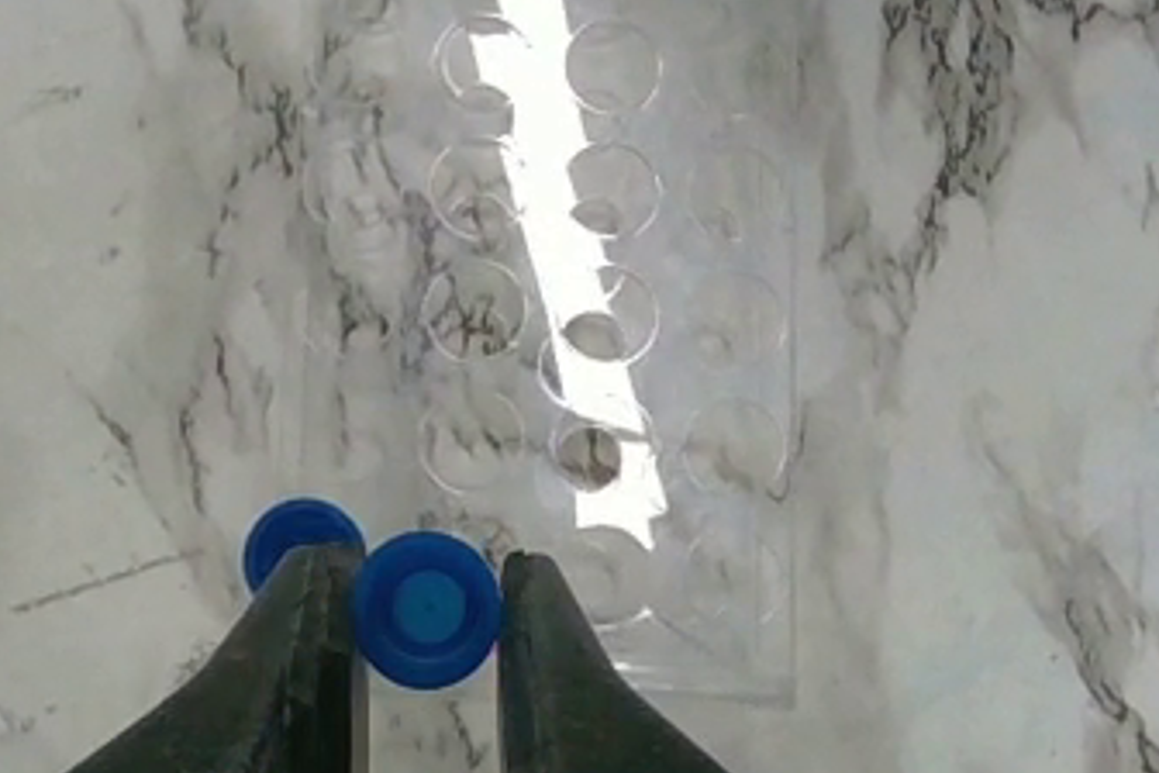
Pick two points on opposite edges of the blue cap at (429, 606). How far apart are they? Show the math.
Physical size ≈ 1.4 cm
Opposite edges: (429, 533), (429, 688)
Size in the image = 688 − 533 = 155 px
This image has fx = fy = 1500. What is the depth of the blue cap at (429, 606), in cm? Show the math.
Depth = focal length × physical size / size in the image = 1500 × 1.4 / 155 = 13.5 cm
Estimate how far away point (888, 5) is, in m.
0.262
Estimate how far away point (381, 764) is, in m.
0.243
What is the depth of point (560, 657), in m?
0.111
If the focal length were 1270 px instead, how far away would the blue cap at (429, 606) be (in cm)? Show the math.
Depth = focal length × physical size / size in the image = 1270 × 1.4 / 155 = 11.5 cm
